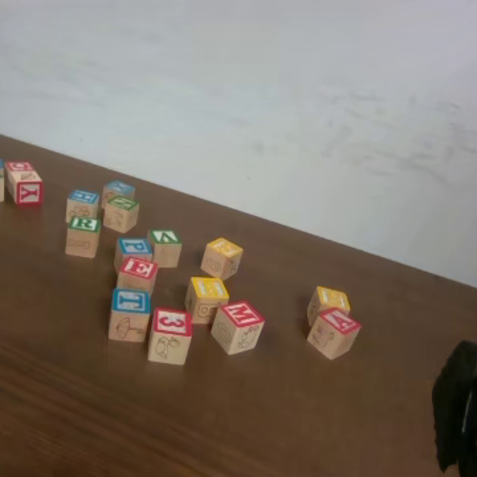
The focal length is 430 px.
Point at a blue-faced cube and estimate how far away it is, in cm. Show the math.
Location: (82, 200)
Endpoints: (66, 205), (98, 208)
Apparent size = √((98 − 66)² + (208 − 205)²) = 32 px
True size ≈ 3.6 cm
Depth = focal length × true size / apparent size = 430 × 3.6 / 32 = 48.4 cm
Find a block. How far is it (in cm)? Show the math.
Location: (171, 330)
Endpoints: (167, 362), (173, 310)
Apparent size = √((173 − 167)² + (362 − 310)²) = 52 px
True size ≈ 4.0 cm
Depth = focal length × true size / apparent size = 430 × 4.0 / 52 = 33.1 cm
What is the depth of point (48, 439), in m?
0.26
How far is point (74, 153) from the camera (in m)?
0.68
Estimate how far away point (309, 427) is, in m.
0.32
